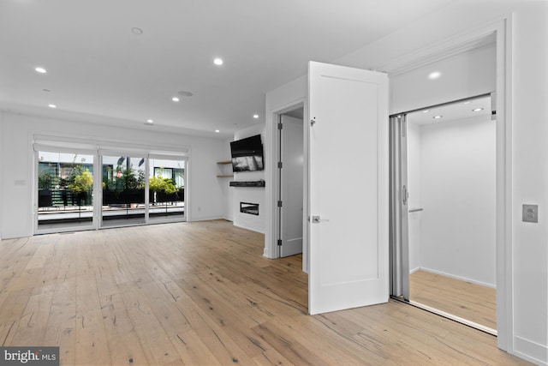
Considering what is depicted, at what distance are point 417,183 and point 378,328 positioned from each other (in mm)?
2383

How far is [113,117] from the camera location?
5.90m

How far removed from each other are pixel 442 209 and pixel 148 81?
4.83 metres

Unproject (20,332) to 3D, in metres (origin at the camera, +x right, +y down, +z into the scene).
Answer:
(-2.09, 1.22, 2.01)

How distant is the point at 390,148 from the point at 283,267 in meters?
2.22

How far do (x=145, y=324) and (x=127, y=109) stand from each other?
15.3ft

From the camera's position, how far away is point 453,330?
206 cm

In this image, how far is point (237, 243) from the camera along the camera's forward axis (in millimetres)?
5188

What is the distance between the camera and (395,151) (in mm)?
2658

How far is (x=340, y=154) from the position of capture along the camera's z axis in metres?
2.40

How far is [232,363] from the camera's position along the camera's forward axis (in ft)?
5.45

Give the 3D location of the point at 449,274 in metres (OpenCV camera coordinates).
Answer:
(2.45, 1.28, 3.40)

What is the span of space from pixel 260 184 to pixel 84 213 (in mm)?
4783

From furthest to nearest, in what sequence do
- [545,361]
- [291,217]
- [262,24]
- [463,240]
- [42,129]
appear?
[42,129], [291,217], [463,240], [262,24], [545,361]

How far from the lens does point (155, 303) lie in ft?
8.29

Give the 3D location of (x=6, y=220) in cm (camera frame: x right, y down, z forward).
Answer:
(-591, 83, 539)

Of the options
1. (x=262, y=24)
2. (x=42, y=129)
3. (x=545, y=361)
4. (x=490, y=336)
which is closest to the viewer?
(x=545, y=361)

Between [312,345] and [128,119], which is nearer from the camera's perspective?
[312,345]

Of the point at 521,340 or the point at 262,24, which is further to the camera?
the point at 262,24

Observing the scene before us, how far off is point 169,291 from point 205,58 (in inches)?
113

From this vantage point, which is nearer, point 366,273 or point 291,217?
point 366,273

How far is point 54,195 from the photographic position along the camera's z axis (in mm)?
6125

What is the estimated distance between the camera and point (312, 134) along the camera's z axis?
2.31m
